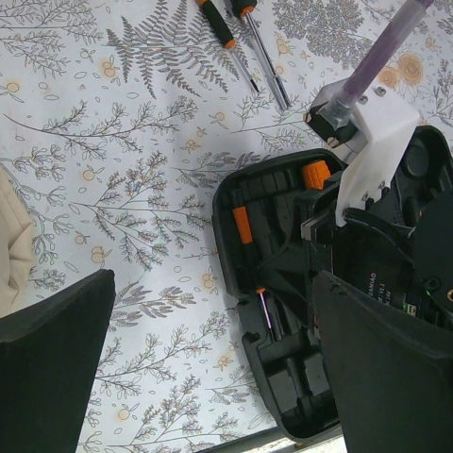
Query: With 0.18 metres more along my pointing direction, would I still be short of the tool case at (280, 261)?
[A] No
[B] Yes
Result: A
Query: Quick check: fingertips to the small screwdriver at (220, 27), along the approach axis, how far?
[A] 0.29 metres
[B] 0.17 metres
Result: A
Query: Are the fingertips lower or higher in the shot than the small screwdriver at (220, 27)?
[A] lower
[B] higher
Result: A
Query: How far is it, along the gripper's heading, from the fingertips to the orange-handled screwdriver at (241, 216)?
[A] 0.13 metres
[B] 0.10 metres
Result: A
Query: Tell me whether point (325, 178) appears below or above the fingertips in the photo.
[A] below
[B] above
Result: B
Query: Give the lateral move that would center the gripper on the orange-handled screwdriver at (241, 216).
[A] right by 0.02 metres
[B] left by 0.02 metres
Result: A
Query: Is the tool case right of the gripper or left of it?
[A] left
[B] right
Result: B
